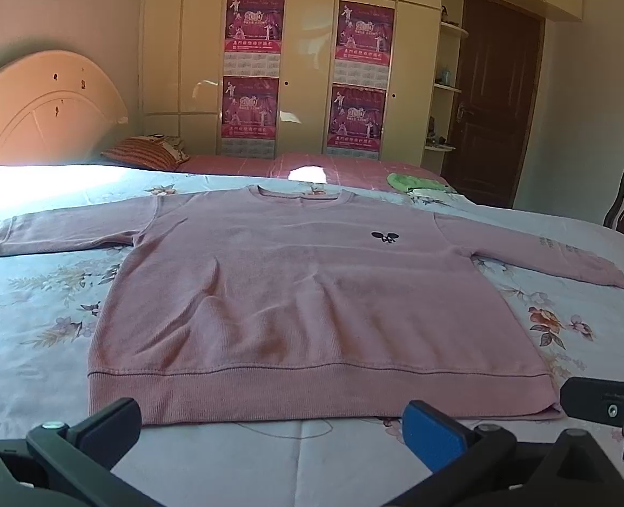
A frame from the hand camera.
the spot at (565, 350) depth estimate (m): 0.41
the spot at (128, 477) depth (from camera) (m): 0.22
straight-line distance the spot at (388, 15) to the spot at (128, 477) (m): 2.97
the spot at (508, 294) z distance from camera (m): 0.52
